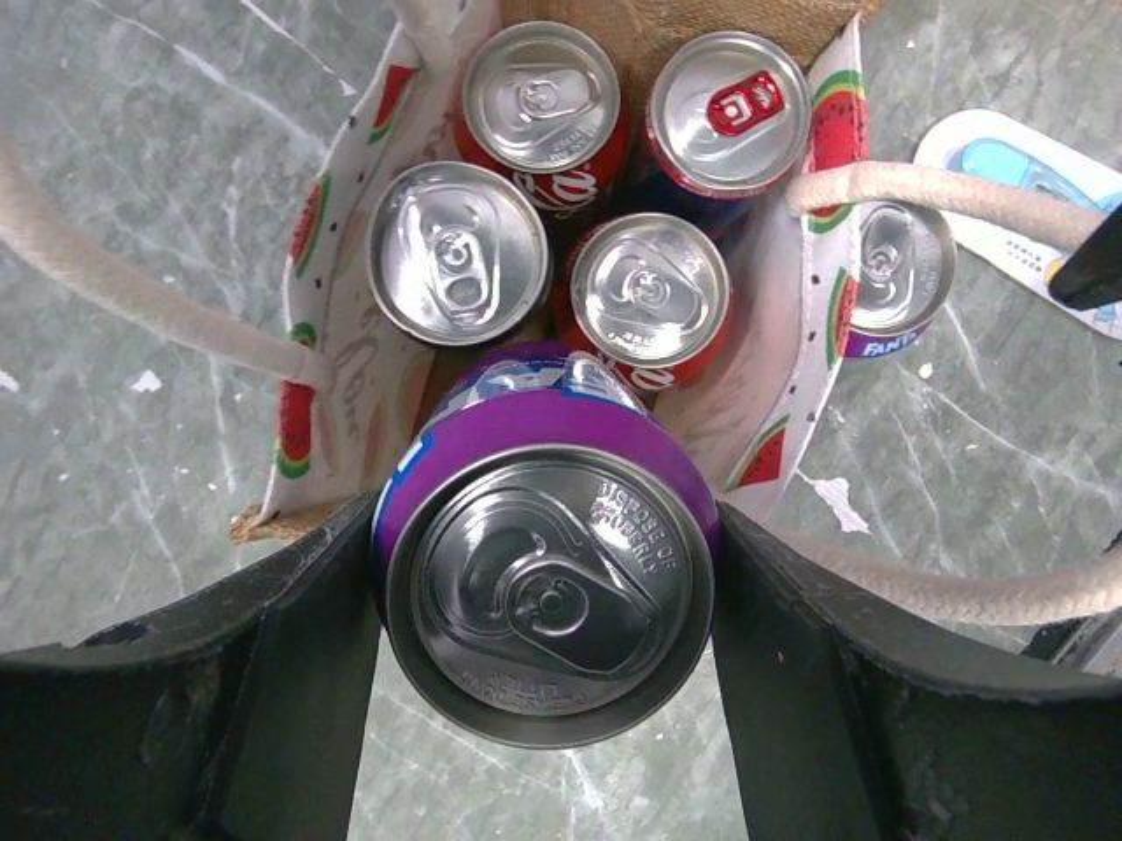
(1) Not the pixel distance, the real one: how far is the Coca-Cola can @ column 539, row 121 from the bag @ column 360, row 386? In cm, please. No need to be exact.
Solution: 12 centimeters
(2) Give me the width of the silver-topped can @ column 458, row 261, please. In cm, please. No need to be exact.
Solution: 5 centimeters
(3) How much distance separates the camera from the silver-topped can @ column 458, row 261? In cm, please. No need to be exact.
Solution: 20 centimeters
